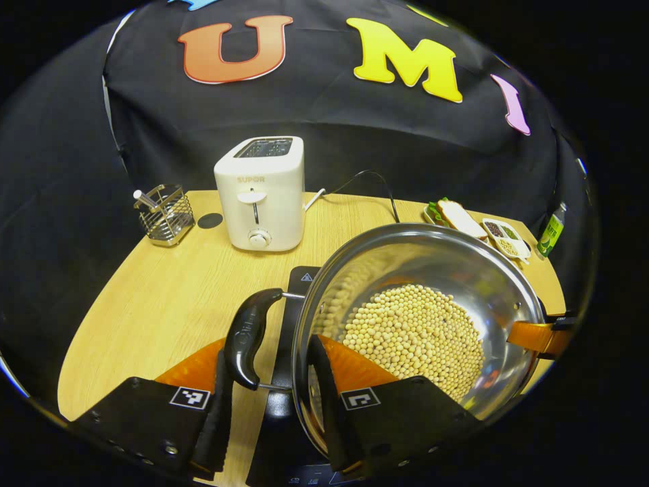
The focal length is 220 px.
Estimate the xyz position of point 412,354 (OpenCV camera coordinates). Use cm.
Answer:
(9.3, 12.0, 17.4)

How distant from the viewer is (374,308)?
217 millimetres

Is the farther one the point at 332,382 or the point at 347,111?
the point at 347,111

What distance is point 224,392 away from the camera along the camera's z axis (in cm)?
7.0

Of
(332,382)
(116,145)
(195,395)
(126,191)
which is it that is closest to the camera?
(195,395)

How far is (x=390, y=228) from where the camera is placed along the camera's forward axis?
0.211m

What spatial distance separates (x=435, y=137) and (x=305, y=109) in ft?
1.201

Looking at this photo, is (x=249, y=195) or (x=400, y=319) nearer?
(x=400, y=319)

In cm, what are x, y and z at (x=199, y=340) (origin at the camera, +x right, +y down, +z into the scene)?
(-14.2, 13.3, 20.1)

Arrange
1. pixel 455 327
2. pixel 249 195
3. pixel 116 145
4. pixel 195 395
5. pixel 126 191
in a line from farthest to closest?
pixel 126 191
pixel 116 145
pixel 249 195
pixel 455 327
pixel 195 395

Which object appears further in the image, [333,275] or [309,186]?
[309,186]

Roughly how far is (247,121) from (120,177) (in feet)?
1.356

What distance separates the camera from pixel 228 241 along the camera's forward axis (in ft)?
1.137

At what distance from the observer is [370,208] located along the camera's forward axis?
1.572 feet

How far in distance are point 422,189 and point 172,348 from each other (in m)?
0.718

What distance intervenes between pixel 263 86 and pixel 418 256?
51.7 cm

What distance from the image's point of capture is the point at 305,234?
38.7 cm

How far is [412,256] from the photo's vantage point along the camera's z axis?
232 millimetres

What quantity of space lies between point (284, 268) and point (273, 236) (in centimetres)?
5.7

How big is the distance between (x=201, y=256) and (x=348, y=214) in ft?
0.995

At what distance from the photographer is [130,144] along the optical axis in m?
0.365

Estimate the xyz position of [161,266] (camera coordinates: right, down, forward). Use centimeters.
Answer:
(-26.0, 4.4, 27.5)

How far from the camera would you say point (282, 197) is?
27.0 centimetres
